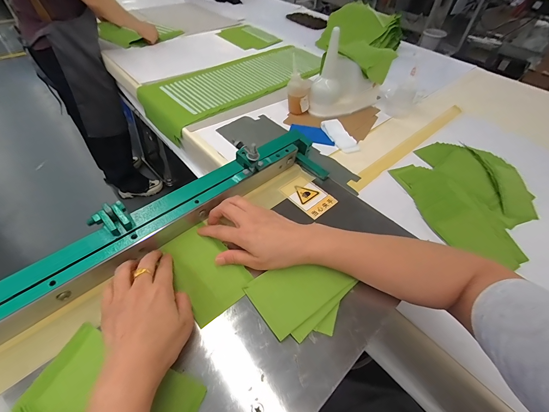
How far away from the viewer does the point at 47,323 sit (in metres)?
0.296

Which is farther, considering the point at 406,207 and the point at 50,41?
the point at 50,41

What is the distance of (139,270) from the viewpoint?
29.9 cm

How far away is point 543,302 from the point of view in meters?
0.254

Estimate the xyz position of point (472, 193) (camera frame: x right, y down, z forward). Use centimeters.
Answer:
(46.3, -3.0, 62.8)

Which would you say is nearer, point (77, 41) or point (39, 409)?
point (39, 409)

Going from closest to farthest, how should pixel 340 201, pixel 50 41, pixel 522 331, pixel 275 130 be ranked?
pixel 522 331
pixel 340 201
pixel 275 130
pixel 50 41

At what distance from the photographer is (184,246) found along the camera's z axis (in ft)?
1.255

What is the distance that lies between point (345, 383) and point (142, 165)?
1766 mm

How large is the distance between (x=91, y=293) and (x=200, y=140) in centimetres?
51.6

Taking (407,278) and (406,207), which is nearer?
(407,278)

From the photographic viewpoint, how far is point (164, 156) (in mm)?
1611

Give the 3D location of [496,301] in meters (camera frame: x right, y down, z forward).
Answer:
(0.228, 0.098, 0.277)

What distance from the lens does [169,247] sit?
0.378 metres

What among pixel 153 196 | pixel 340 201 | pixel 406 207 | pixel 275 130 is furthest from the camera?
pixel 153 196

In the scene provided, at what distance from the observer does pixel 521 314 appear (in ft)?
0.825

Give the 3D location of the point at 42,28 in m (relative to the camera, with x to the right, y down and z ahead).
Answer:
(-0.805, -0.615, 0.935)

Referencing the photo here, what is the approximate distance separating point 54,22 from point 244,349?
1.245 m

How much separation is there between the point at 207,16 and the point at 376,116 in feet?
4.756

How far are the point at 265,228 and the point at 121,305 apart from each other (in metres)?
0.175

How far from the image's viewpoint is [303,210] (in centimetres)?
43.8

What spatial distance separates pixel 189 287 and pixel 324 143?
1.942 feet

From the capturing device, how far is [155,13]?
1704mm
